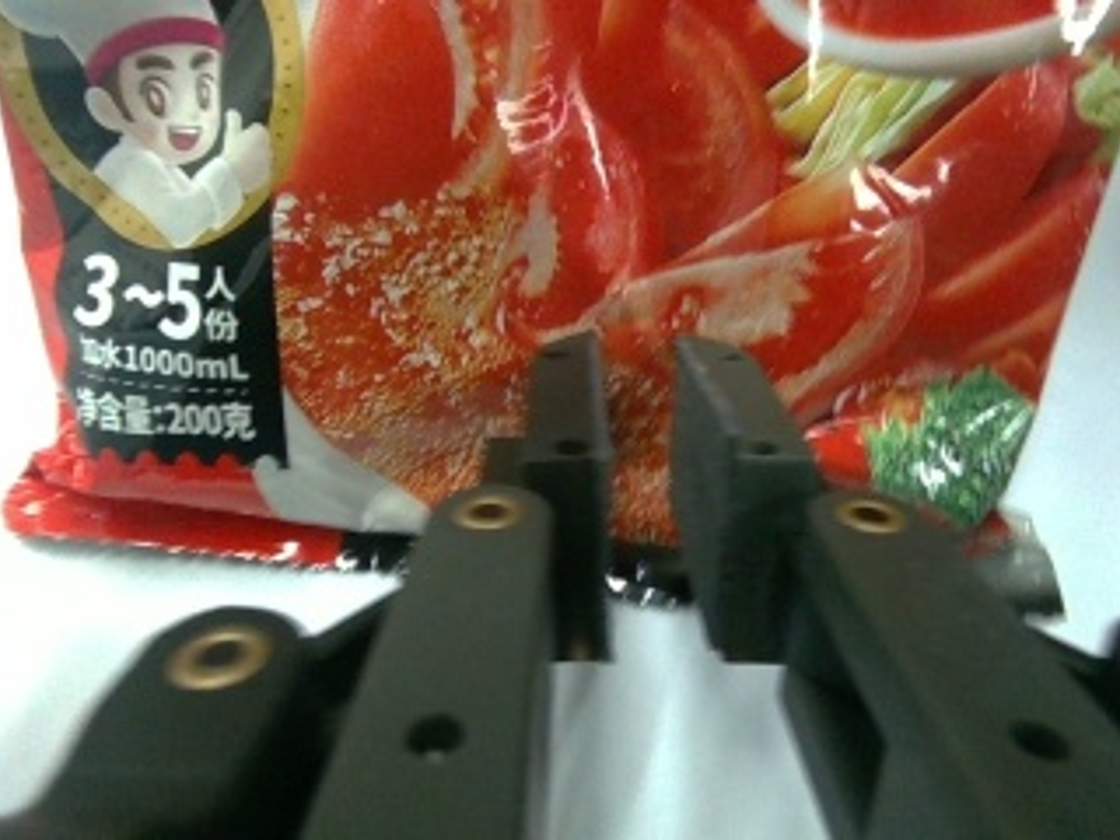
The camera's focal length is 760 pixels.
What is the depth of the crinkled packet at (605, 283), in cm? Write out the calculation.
Real span ≈ 16.2 cm
Edges: (29, 283), (1072, 283)
Span in the image = 1072 − 29 = 1043 px
Depth = focal length × real span / span in the image = 760 × 16.2 / 1043 = 11.8 cm
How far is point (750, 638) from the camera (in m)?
0.086
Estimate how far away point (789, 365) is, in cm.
10.4
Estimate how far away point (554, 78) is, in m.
0.109
